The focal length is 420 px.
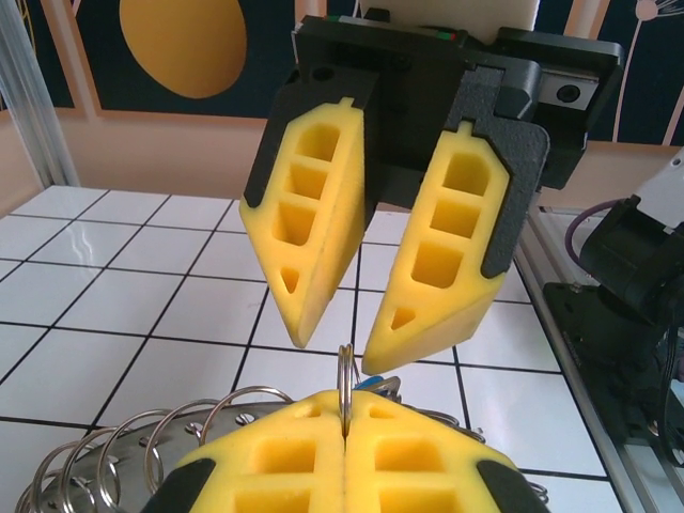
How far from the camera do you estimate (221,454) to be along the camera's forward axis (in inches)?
2.59

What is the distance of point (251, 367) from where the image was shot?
387 mm

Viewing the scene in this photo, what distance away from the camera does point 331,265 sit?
4.72 inches

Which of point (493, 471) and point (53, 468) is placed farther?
point (53, 468)

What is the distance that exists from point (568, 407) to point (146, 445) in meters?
0.34

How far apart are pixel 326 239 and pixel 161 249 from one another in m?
0.48

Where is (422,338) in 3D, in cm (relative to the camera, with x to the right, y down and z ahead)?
(2.0, 1.9, 10.2)

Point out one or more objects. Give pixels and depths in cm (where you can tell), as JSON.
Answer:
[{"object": "keyring", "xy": [341, 375]}, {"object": "counter", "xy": [128, 321], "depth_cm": 42.9}]

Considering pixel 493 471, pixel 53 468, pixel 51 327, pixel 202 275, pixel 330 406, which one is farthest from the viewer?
pixel 202 275

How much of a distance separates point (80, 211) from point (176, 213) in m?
0.14

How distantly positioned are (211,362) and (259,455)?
0.34 meters

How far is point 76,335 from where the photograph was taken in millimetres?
411

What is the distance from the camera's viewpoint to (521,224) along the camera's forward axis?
100mm

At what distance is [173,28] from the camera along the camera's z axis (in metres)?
0.58

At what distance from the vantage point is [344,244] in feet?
0.42

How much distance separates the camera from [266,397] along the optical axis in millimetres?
361

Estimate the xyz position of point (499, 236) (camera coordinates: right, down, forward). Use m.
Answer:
(0.038, -0.005, 0.100)

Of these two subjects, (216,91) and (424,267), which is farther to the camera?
(216,91)
